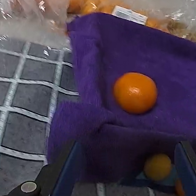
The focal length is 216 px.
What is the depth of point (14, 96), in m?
0.178
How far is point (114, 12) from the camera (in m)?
0.349
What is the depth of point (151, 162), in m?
0.169
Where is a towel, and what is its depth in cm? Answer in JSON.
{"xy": [166, 75], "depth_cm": 30.4}
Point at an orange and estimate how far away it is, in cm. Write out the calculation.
Pixel: (135, 93)
Opposite edges: (112, 90), (157, 95)
Apparent size = √((157 - 112)² + (95 - 90)²) = 45 px
Physical size ≈ 4.4 cm
Distance from the camera = focal length × physical size / apparent size = 216 × 4.4 / 45 = 21.1 cm
